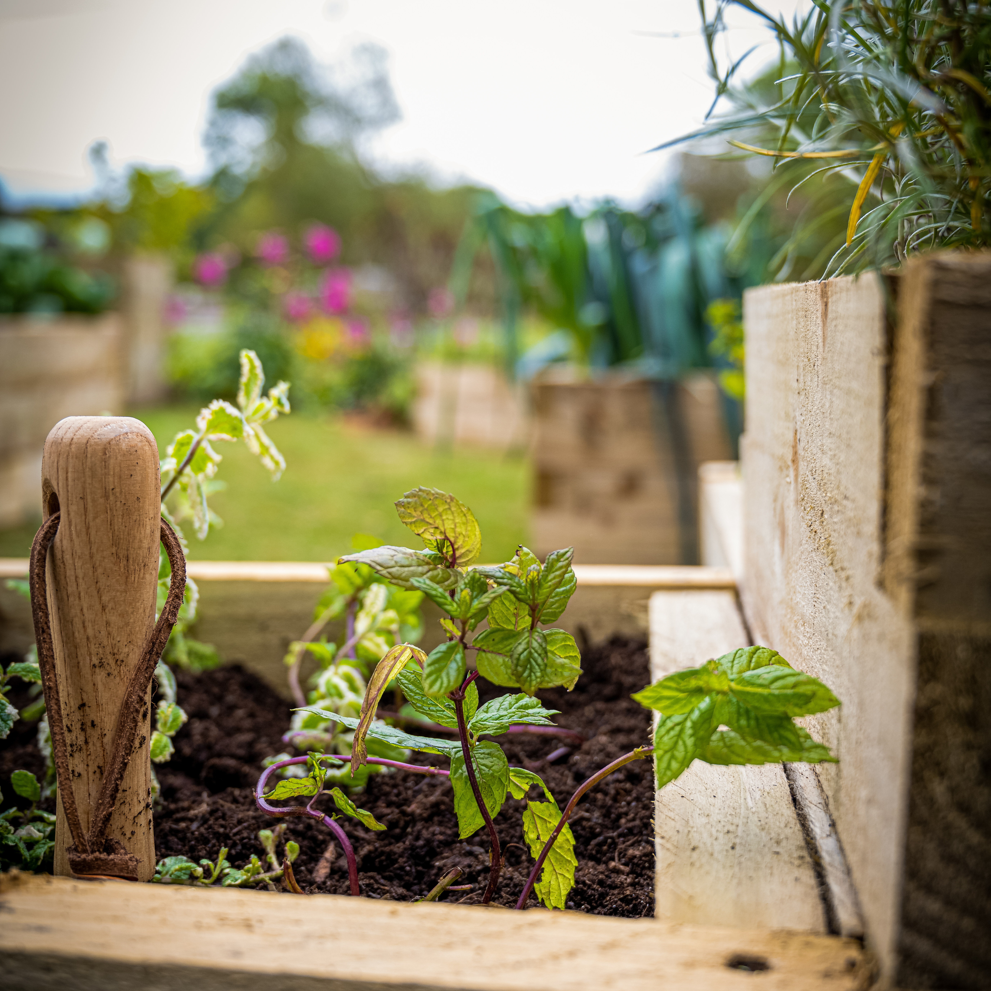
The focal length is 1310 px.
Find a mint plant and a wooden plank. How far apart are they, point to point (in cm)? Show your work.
Mint plant: pixel (528, 662), depth ≈ 37.8 cm
Wooden plank: pixel (829, 558), depth ≈ 39.0 cm
Difference in the image plane ≈ 9.5 cm
Depth difference = 39.0 − 37.8 = 1.2 cm
Straight-line distance = √(difference in the image plane² + depth difference²) = √(9.5² + 1.2²) = 9.6 cm
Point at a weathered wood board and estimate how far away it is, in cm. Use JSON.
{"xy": [724, 806], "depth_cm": 39.7}
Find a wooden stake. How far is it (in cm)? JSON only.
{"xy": [101, 607], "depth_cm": 38.9}
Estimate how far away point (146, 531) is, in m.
0.393
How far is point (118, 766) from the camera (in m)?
0.388
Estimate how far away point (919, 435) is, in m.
0.309
